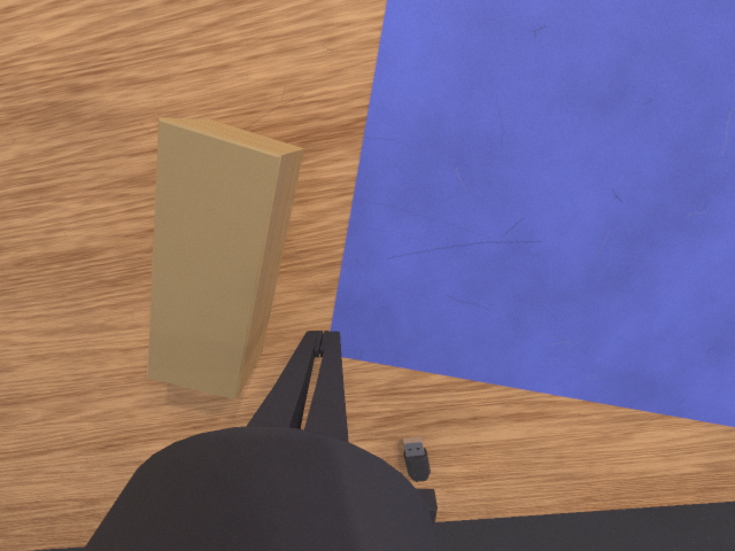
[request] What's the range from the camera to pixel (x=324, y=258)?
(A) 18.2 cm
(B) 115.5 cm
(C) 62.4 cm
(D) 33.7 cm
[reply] (A)
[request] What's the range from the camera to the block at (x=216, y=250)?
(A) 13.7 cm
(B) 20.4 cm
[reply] (A)
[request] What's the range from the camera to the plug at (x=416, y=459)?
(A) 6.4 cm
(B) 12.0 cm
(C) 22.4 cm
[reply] (C)
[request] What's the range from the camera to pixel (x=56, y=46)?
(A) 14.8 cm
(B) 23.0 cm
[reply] (A)
